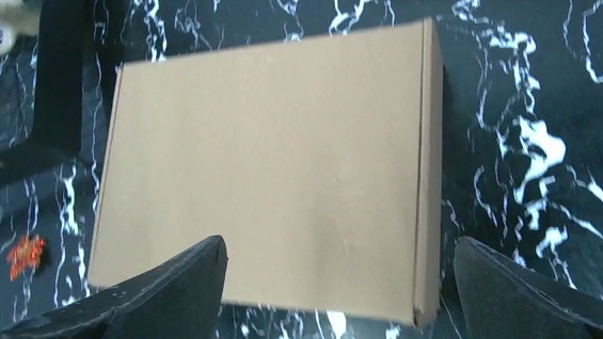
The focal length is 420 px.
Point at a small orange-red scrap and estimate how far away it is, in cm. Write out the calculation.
Position in the image: (25, 255)
Edges: (10, 272), (43, 239)
Span in pixels = √((43 − 10)² + (272 − 239)²) = 47 px
True span ≈ 4.6 cm
Depth = focal length × true span / span in pixels = 420 × 4.6 / 47 = 41.1 cm
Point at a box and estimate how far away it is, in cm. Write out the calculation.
Position in the image: (292, 150)
Edges: (261, 304), (293, 43)
Span in pixels = √((293 − 261)² + (304 − 43)²) = 263 px
True span ≈ 17.7 cm
Depth = focal length × true span / span in pixels = 420 × 17.7 / 263 = 28.3 cm
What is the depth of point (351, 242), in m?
0.25
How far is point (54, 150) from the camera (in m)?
0.39
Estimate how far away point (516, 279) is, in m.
0.10
